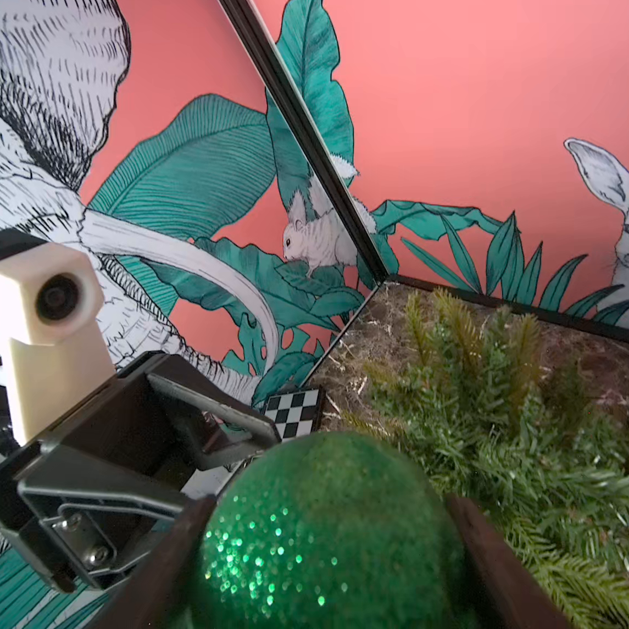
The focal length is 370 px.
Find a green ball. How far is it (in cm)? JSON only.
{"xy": [333, 545], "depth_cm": 6.6}
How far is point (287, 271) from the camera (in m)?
0.81
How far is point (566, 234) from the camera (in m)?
0.53
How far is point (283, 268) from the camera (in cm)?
79.6
